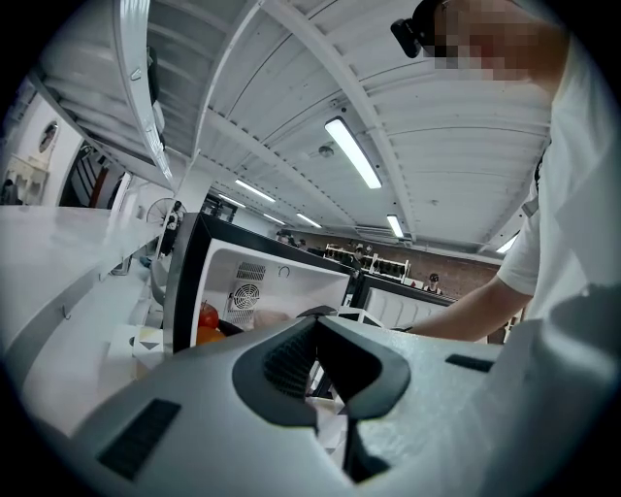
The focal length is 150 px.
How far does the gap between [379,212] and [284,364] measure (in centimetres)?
399.4

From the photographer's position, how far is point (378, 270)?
13.281 ft

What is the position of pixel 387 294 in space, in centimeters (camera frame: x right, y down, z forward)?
(22.2, 14.2, 39.2)

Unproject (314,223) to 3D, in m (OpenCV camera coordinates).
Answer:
(0.088, -0.722, 4.623)

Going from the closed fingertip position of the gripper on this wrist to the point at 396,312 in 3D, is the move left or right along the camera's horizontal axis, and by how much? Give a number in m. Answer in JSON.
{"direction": "right", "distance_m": 0.251}

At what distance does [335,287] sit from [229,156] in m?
3.989

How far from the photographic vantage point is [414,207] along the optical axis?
267.3 centimetres

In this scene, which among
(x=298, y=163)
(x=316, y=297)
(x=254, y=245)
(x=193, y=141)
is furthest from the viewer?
(x=298, y=163)

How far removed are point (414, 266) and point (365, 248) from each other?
1618 mm

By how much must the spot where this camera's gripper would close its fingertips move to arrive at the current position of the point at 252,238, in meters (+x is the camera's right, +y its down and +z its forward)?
(-0.084, -0.064, 0.070)

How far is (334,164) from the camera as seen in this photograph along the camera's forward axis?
2374 mm

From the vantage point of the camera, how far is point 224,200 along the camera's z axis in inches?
167.12

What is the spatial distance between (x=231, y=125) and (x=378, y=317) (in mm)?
3093

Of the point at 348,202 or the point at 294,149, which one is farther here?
the point at 348,202

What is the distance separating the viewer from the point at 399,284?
391 mm

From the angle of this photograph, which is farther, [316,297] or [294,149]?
[294,149]

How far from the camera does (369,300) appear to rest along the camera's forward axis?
1.268 feet

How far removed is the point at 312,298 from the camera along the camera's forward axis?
1.560ft

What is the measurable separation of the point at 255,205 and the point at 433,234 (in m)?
5.420

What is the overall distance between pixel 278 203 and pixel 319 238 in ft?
5.708

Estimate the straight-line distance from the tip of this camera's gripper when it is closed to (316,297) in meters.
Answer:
0.376

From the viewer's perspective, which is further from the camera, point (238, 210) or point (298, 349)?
point (238, 210)

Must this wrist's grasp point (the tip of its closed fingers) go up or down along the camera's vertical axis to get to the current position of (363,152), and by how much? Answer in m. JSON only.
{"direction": "up", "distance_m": 1.126}

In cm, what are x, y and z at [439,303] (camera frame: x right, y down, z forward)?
(42.5, 19.1, 38.1)

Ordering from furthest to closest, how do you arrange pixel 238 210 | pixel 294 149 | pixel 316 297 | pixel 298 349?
1. pixel 238 210
2. pixel 294 149
3. pixel 316 297
4. pixel 298 349

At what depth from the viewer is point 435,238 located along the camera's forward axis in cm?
349.8

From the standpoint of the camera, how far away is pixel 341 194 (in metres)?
3.381
